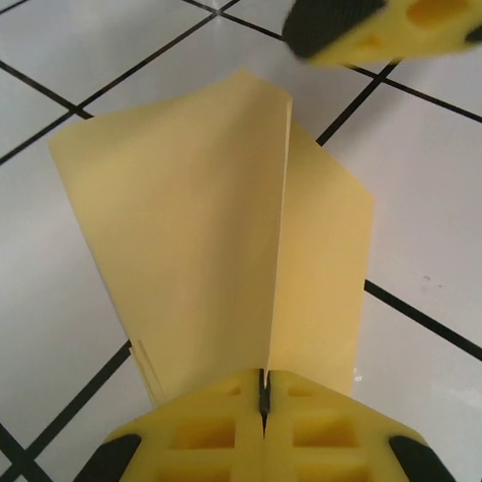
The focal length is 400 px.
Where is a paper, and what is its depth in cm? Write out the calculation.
Pixel: (231, 253)
Endpoints: (111, 297), (370, 197)
Apparent size = sqrt((370 - 111)^2 + (297 - 197)^2) = 278 px
Physical size ≈ 9.8 cm
Distance = focal length * physical size / apparent size = 400 * 9.8 / 278 = 14.1 cm
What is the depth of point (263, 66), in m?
0.20
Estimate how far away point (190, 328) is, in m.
0.12
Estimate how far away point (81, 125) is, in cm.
17.3
